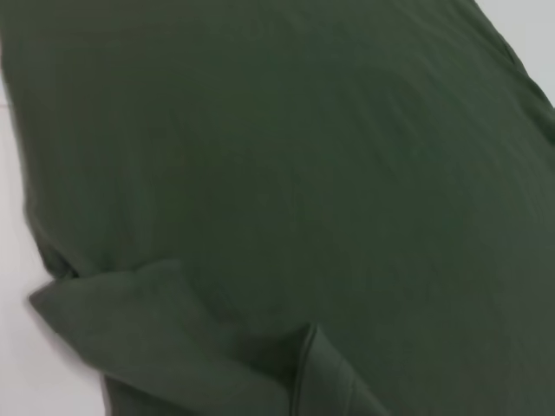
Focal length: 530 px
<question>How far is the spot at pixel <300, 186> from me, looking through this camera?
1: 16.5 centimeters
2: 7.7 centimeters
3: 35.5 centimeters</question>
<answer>3</answer>
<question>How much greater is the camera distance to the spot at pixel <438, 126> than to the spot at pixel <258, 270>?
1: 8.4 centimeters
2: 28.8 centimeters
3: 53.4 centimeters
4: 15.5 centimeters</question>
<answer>4</answer>
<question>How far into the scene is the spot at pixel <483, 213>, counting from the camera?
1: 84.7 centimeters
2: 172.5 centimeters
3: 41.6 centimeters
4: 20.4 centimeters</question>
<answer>3</answer>
